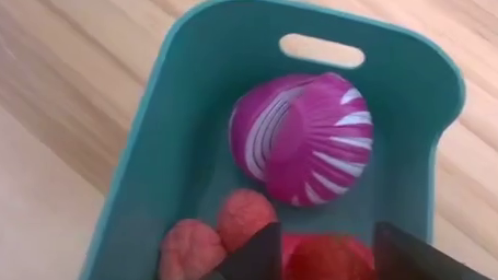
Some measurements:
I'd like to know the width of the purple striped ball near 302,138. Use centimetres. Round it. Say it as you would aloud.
six centimetres
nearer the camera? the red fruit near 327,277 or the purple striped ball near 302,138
the red fruit
